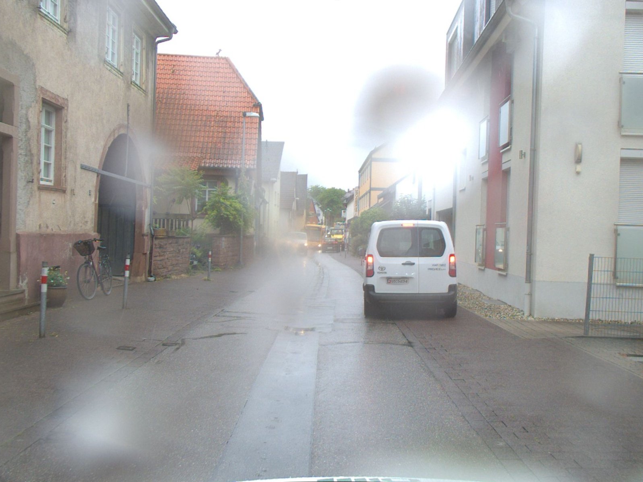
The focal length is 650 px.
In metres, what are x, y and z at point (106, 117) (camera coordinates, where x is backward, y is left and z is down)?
(-15.02, 4.94, -2.70)

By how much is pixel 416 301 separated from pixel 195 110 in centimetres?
2194

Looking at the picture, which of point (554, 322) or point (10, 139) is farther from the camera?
point (554, 322)

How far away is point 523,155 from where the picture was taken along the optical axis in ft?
45.5

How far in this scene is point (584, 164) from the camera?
12.7m

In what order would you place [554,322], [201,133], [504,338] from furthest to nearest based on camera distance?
[201,133], [554,322], [504,338]

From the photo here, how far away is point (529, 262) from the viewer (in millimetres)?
13517

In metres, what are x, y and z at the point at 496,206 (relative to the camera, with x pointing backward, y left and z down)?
(-16.78, -4.55, -0.86)

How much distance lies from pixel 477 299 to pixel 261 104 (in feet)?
60.7

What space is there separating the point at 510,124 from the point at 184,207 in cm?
1766

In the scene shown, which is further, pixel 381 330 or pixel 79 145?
pixel 79 145

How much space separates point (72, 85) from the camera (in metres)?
13.0

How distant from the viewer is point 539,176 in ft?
42.5

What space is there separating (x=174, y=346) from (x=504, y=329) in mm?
5436

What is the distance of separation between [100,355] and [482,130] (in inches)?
547

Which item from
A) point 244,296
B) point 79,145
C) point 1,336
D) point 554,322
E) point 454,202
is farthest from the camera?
point 454,202

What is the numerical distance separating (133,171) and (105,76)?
4036 mm

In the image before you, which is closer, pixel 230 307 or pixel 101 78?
pixel 230 307

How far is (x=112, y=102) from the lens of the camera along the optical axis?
1545 cm

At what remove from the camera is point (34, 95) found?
37.1 feet

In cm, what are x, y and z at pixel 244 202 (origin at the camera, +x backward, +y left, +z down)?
(-2782, 330, -158)

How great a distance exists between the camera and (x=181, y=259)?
2147cm

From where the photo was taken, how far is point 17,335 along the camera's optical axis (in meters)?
8.60
